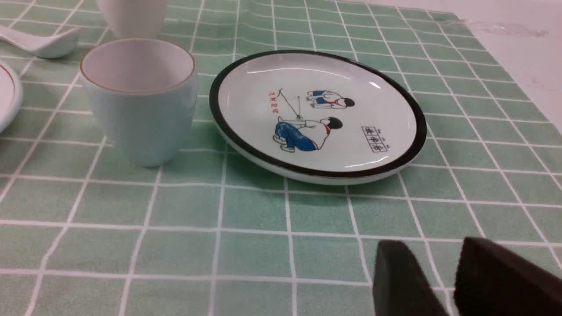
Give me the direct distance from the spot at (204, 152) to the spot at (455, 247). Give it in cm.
I get 20.0 centimetres.
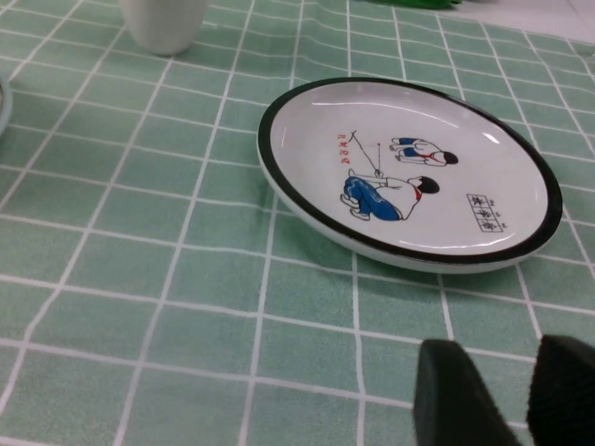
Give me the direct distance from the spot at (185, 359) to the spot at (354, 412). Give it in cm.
I get 7.7 centimetres.
